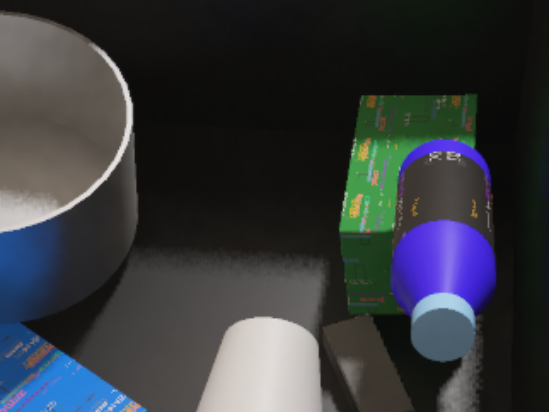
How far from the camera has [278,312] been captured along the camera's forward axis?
80.4cm

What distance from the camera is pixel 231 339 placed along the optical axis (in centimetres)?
71.8

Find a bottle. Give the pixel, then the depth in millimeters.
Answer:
(444, 246), 604 millimeters

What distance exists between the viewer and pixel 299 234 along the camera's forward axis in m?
0.845

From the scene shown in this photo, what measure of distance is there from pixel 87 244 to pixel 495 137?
0.300 m

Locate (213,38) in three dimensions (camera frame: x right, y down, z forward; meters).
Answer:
(-0.039, -0.109, 0.850)

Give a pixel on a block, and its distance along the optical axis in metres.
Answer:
(369, 377), 0.745 metres

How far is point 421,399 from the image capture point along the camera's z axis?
2.480ft

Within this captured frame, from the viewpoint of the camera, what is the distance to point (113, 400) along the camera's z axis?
74.5 centimetres

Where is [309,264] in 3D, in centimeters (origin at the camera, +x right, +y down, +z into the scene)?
(2.3, 3.8, 82.8)

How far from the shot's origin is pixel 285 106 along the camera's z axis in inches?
35.00

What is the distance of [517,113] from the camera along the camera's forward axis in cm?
86.4

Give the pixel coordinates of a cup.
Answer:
[263,392]

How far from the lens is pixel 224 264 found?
0.832m
